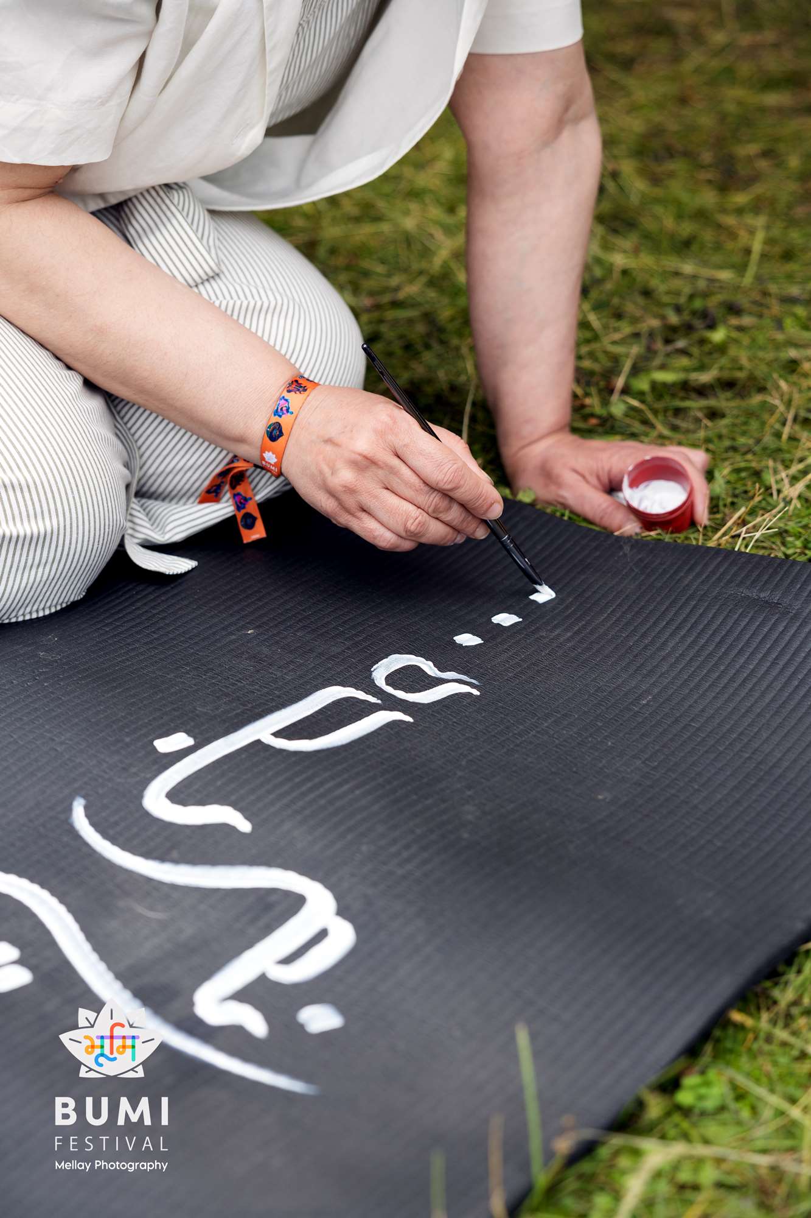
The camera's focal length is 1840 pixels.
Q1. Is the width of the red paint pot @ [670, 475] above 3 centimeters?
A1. yep

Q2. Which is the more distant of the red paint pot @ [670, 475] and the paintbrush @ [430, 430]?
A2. the red paint pot

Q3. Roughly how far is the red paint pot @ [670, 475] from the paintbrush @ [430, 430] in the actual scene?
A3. 200 millimeters

